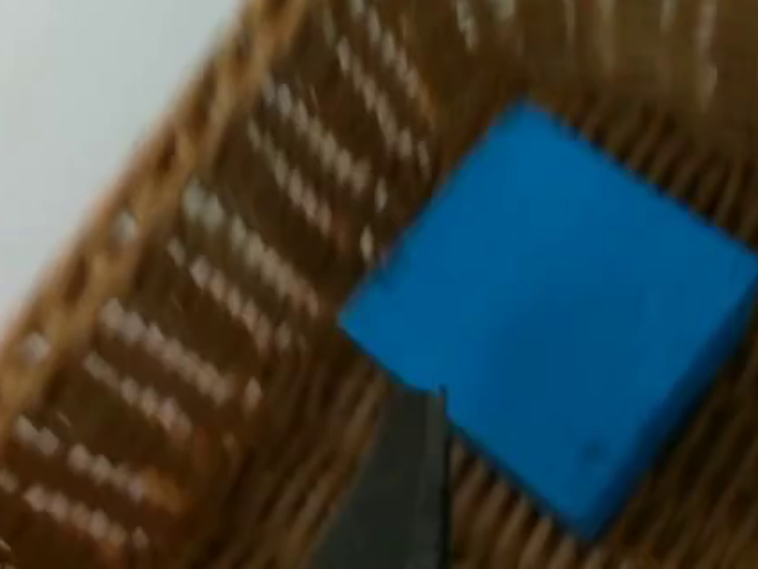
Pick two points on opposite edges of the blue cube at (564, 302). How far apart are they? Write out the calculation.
True size: about 5.0 cm
Endpoints: (461, 429), (657, 190)
Apparent size = sqrt((657 - 461)^2 + (429 - 190)^2) = 309 px
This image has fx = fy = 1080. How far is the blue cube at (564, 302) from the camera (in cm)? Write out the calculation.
Distance from the camera = focal length * true size / apparent size = 1080 * 5.0 / 309 = 17.5 cm
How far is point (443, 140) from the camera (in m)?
0.24
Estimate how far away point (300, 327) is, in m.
0.23
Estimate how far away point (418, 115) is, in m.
0.24
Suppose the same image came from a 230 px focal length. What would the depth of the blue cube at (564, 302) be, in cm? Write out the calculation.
Distance from the camera = focal length * true size / apparent size = 230 * 5.0 / 309 = 3.7 cm
